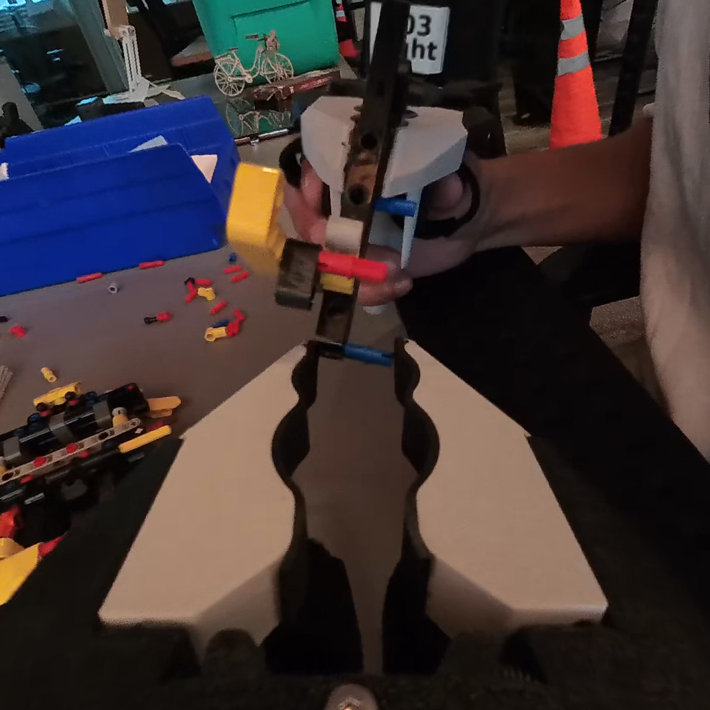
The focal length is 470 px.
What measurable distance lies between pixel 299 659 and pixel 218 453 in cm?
12.5

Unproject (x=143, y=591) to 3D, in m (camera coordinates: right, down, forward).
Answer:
(-0.029, 0.033, 0.064)

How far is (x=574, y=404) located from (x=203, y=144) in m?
0.558

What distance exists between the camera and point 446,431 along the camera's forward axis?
95mm

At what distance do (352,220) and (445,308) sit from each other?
0.175m

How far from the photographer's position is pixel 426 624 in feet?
0.566

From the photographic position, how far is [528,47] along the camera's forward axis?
107.63 inches

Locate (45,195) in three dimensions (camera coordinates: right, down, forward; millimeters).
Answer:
(-268, -136, 425)

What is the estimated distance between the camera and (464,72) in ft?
1.610

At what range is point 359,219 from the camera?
0.457 feet

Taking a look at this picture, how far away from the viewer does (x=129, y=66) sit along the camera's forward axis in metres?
1.374

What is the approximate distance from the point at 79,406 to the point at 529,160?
0.330 m

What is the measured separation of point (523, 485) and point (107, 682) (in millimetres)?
67

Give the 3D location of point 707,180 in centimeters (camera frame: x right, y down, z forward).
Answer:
(17.3, -8.4, 23.5)

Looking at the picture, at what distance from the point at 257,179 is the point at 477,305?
207 mm

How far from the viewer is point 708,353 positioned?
0.788 feet

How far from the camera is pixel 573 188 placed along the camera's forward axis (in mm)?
330

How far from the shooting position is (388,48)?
0.516 feet
